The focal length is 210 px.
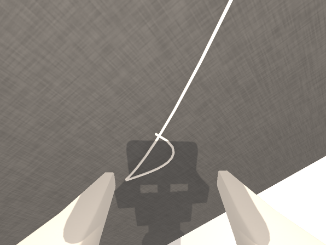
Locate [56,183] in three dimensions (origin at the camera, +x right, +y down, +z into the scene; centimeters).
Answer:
(-13.4, 7.7, 26.9)

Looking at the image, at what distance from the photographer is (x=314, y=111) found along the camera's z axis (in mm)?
295

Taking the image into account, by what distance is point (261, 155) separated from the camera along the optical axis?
33.2 cm

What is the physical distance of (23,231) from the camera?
0.32 metres

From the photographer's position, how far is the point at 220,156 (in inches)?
12.18

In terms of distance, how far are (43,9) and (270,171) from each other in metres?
0.39

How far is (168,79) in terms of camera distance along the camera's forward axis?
0.21 metres

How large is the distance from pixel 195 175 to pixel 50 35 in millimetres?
257

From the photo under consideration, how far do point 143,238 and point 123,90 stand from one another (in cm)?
32.7

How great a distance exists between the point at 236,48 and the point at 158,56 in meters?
0.08

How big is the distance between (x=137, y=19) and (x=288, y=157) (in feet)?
1.06

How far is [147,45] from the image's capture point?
0.19 meters

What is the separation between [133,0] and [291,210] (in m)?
0.61

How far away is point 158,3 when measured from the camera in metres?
0.17

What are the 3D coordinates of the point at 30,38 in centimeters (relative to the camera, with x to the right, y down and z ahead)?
(-10.2, -6.5, 16.4)

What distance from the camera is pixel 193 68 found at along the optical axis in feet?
0.69

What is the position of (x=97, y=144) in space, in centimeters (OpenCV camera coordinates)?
(-7.5, 2.5, 24.5)

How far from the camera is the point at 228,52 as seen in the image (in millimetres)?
209
